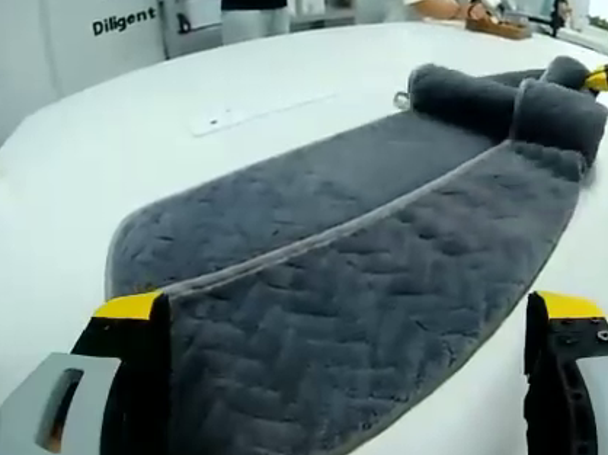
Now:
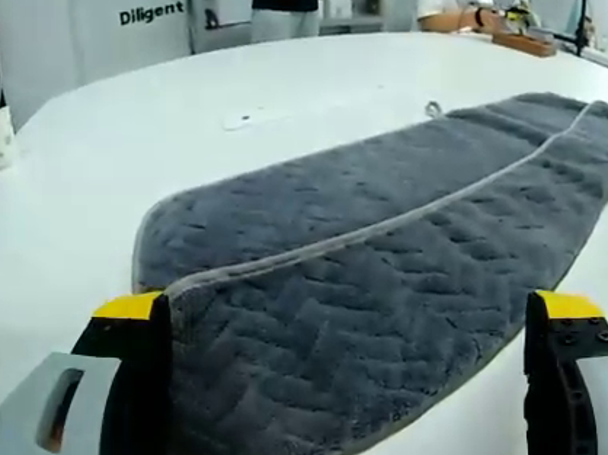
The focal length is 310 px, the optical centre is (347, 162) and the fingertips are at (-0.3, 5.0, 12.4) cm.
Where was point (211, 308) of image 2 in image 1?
[177, 323]
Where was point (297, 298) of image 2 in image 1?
[261, 308]
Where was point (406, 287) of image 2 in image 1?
[372, 289]
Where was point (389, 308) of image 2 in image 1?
[355, 313]
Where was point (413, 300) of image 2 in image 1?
[380, 303]
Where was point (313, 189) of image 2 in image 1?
[277, 192]
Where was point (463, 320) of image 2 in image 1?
[433, 322]
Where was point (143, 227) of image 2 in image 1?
[114, 242]
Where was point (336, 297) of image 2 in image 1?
[300, 304]
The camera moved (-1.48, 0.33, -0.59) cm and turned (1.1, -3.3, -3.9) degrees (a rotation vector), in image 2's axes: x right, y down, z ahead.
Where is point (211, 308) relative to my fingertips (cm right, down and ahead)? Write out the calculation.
In image 1: (177, 323)
Lens distortion: too large to triangulate
Depth by eye ≈ 13.7 cm
Right of the camera ≈ -7.1 cm
Down from the camera ≈ 7.6 cm
From the fingertips = (right, down, depth) - fingertips = (-7.1, 7.6, 13.7) - (-0.3, 5.0, 12.4) = (-6.8, 2.6, 1.3) cm
Between the fingers? no
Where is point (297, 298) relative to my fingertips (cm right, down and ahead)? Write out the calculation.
In image 1: (261, 308)
Lens distortion: too large to triangulate
Depth by eye ≈ 14.9 cm
Right of the camera ≈ -2.6 cm
Down from the camera ≈ 7.1 cm
From the fingertips = (right, down, depth) - fingertips = (-2.6, 7.1, 14.9) - (-0.3, 5.0, 12.4) = (-2.3, 2.1, 2.5) cm
Between the fingers? no
